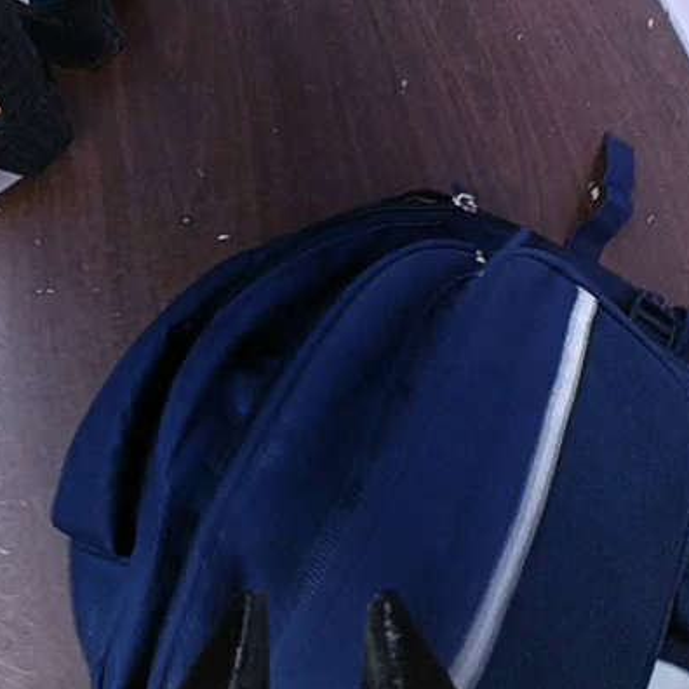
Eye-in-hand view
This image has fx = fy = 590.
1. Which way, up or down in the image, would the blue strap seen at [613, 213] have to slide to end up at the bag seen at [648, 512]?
down
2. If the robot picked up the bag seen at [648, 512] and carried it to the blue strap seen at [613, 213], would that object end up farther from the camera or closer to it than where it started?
farther
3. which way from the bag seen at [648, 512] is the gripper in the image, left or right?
left
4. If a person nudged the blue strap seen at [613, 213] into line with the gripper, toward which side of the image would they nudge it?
left
